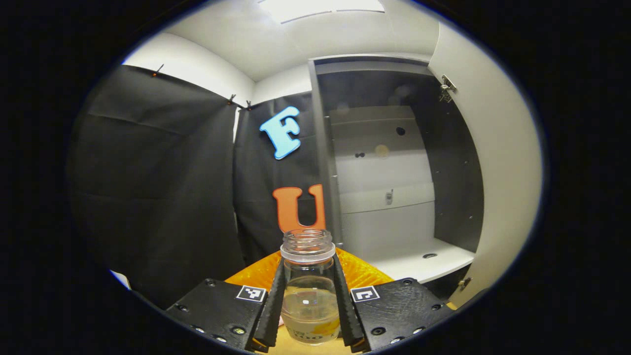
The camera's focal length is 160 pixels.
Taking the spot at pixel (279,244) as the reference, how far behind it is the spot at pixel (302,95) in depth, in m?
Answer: The spot at pixel (302,95) sits 0.184 m further back.
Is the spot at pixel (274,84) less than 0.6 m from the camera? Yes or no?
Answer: No
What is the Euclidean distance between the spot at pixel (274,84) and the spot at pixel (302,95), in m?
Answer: Straight line: 0.873 m.
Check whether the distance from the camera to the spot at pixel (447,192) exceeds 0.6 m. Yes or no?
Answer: No
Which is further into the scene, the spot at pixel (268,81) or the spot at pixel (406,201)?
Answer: It would be the spot at pixel (268,81).
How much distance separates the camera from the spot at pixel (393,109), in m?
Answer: About 0.491 m.
